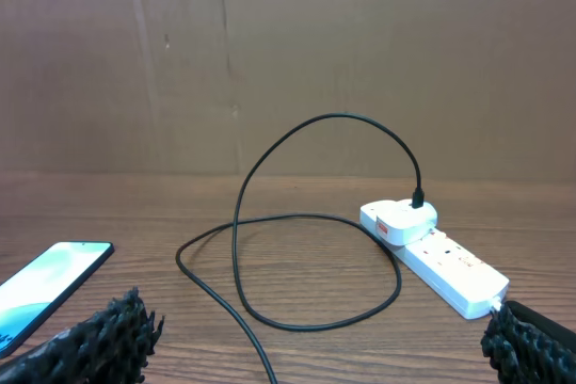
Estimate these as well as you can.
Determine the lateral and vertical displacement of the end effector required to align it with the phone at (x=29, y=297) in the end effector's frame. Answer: 30.0 cm left, 16.8 cm down.
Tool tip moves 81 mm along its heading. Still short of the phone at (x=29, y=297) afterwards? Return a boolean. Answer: True
